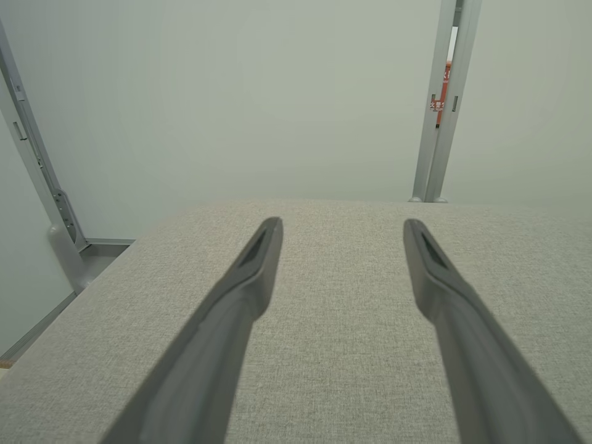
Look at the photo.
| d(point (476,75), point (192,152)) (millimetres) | 705 |
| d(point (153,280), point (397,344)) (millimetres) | 263 |
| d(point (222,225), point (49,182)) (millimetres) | 748 |
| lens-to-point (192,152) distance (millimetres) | 796 |
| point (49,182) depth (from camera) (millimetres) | 894 |
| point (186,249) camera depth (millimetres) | 394 |
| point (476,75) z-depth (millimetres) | 611 |
